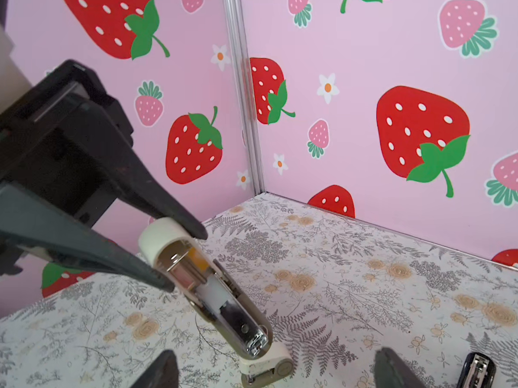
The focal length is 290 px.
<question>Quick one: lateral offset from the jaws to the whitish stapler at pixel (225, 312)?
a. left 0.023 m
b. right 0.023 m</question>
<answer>a</answer>
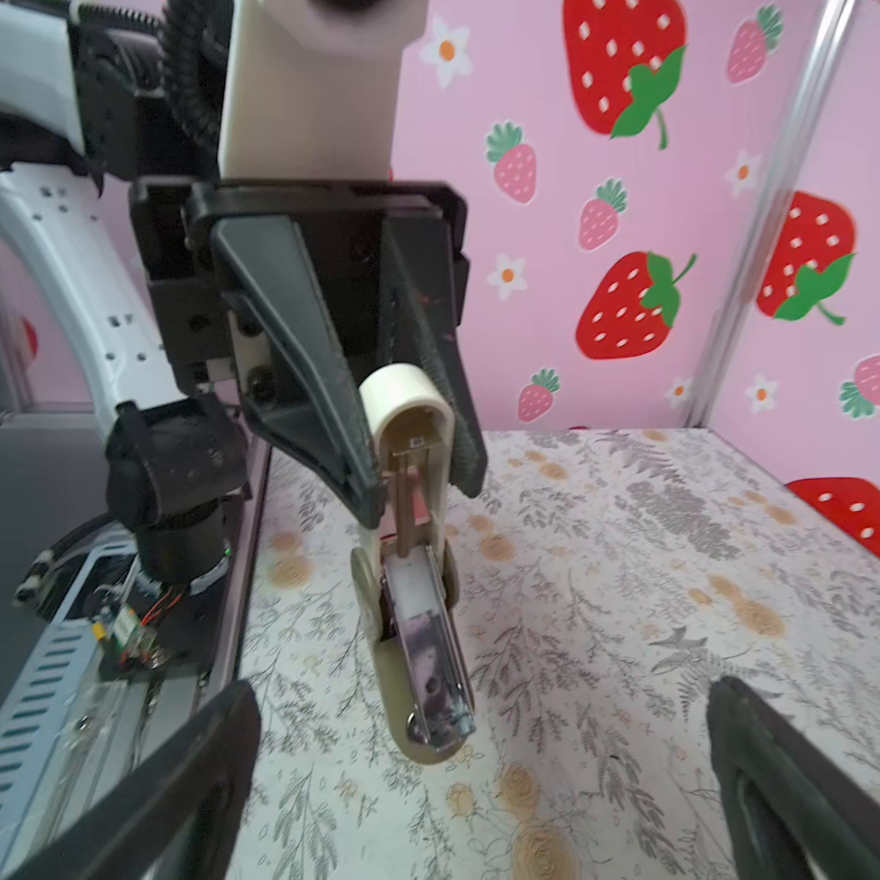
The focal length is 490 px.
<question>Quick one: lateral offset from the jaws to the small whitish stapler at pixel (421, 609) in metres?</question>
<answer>left 0.017 m</answer>
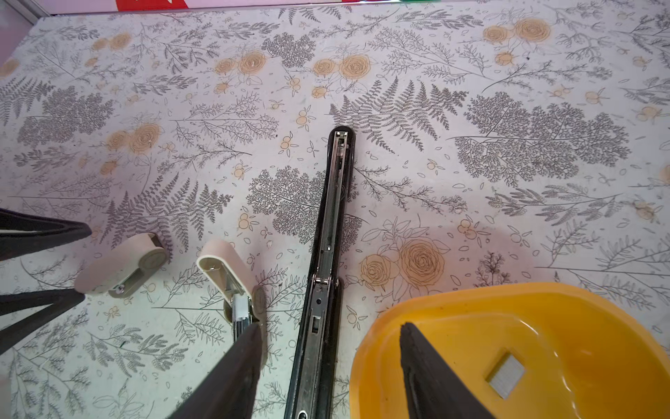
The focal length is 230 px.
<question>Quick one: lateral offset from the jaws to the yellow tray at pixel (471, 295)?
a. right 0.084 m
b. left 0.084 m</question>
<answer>a</answer>
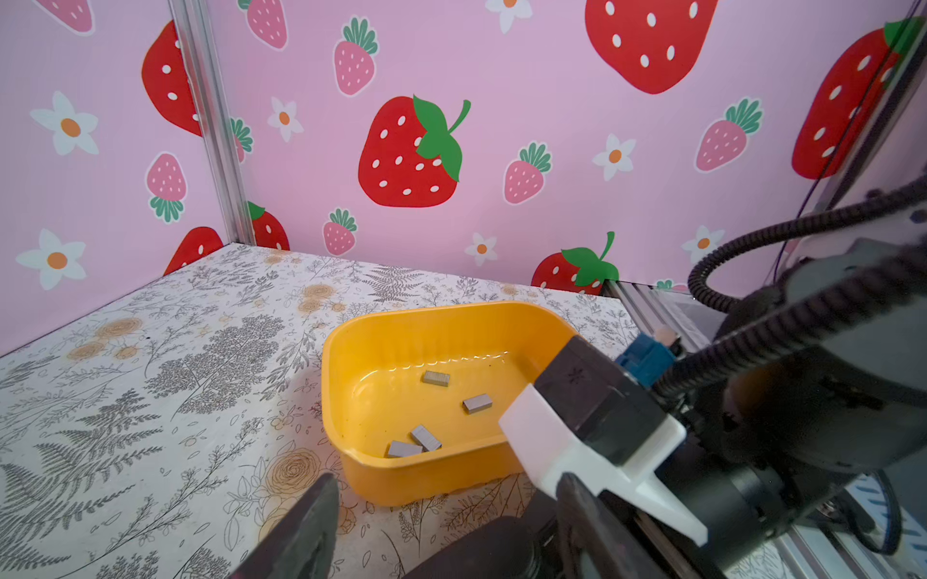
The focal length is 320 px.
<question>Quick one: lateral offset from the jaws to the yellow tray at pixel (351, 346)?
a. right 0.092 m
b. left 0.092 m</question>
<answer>b</answer>
